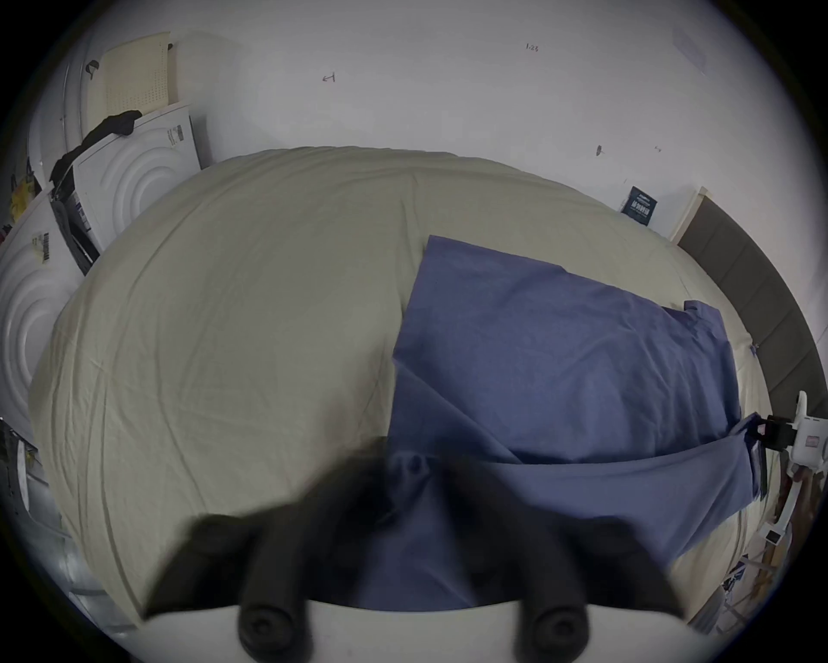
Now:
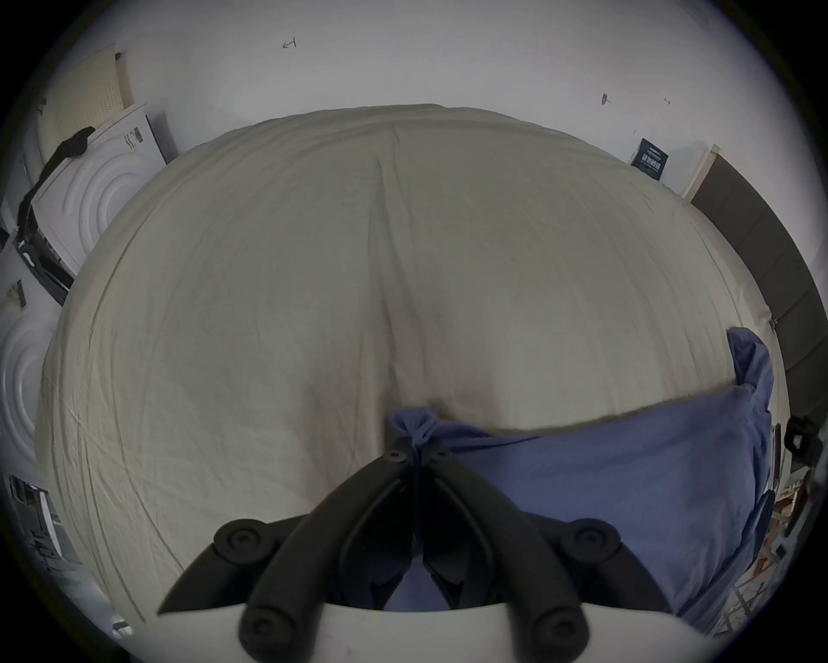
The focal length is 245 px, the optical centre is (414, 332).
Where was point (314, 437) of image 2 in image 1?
[352, 372]
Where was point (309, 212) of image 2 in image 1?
[351, 233]
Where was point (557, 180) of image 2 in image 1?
[541, 226]
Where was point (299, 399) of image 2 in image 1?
[343, 348]
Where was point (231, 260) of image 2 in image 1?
[289, 258]
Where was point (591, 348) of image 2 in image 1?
[547, 340]
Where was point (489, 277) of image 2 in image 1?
[476, 289]
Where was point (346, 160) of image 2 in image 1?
[377, 197]
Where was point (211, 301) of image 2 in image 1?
[272, 282]
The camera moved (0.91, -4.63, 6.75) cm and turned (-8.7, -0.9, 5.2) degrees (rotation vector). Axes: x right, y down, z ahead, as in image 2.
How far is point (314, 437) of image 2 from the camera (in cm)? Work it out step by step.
Match in image 1: (352, 372)
Lens distortion: too large to triangulate
Depth ≈ 10.9 cm
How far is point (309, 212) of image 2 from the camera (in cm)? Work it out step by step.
Match in image 1: (351, 233)
Lens distortion: too large to triangulate
Depth ≈ 19.1 cm
